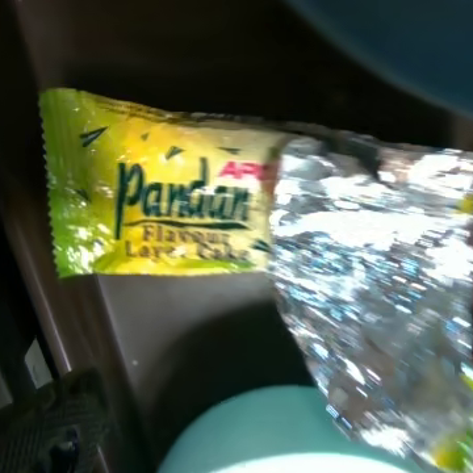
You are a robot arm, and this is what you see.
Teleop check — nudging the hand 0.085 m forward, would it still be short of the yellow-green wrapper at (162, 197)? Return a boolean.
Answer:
false
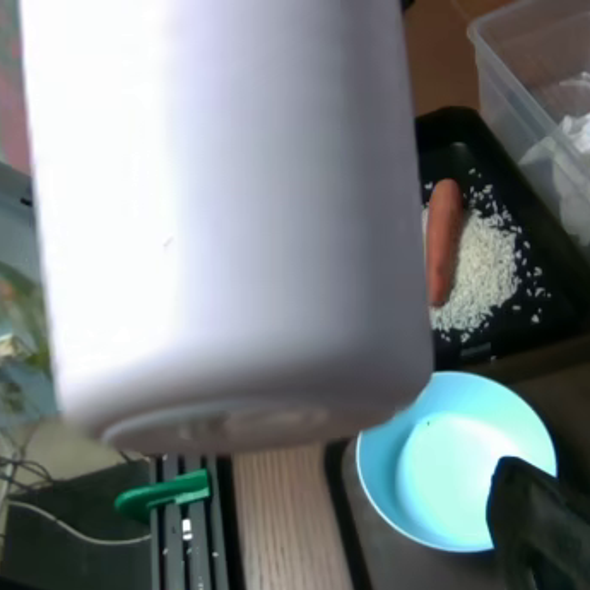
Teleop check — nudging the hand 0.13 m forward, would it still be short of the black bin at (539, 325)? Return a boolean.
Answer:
true
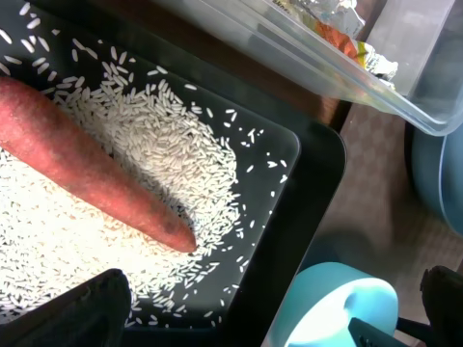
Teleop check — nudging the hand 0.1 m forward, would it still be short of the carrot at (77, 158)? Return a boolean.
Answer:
false
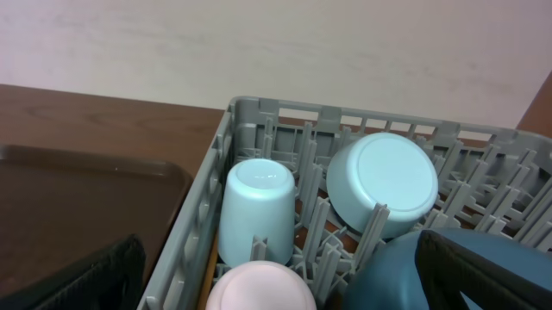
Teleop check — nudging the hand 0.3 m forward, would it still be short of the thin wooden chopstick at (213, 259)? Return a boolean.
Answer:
false
